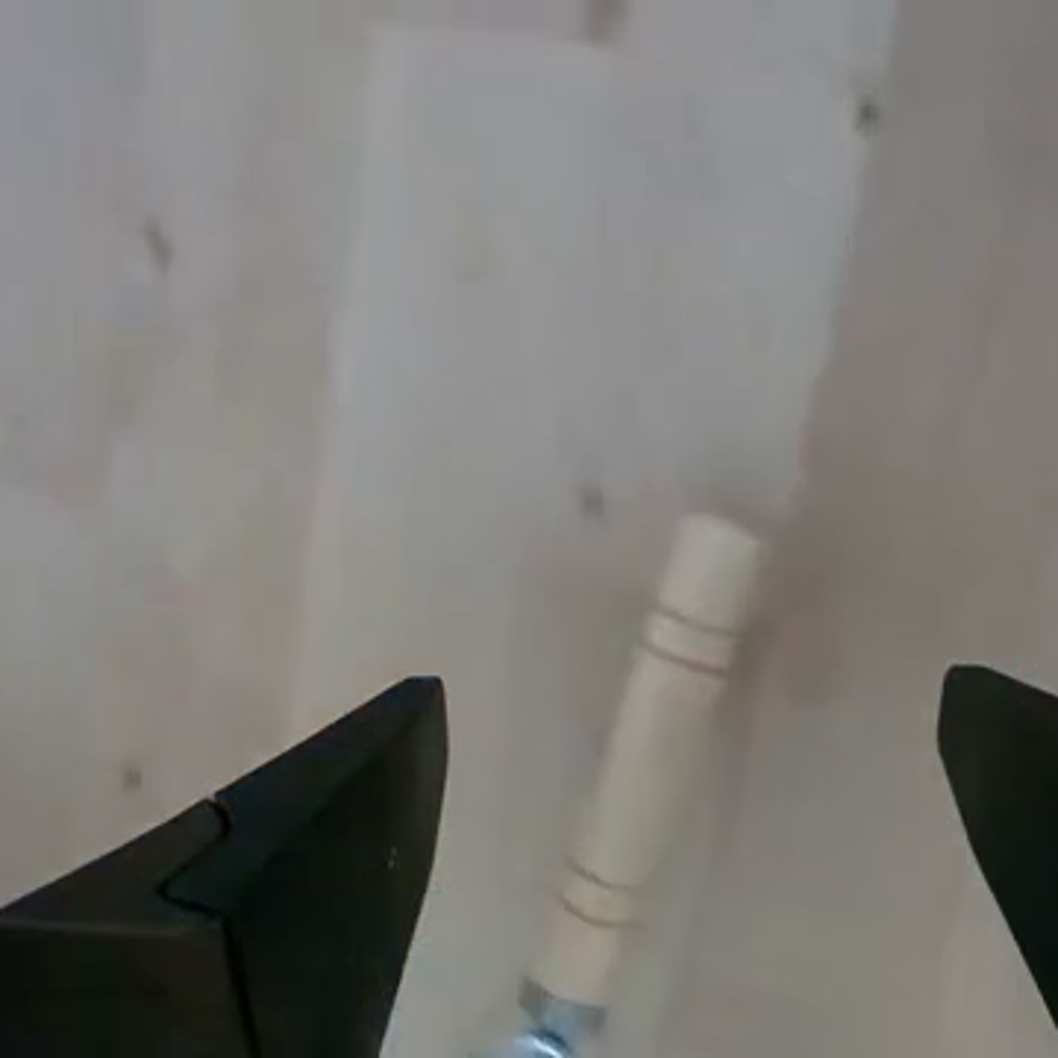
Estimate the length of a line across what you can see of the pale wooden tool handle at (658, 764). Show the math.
True size ~ 1.7 cm
Edges: (610, 749), (691, 775)
Apparent size = sqrt((691 - 610)**2 + (775 - 749)**2) = 85 px
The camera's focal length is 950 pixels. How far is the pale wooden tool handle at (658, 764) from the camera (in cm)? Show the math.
Distance = focal length * true size / apparent size = 950 * 1.7 / 85 = 19.0 cm
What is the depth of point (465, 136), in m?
0.176
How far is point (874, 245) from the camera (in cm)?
16.9
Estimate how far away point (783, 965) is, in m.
0.187
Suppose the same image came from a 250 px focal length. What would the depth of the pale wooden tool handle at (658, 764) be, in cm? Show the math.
Distance = focal length * true size / apparent size = 250 * 1.7 / 85 = 5.0 cm
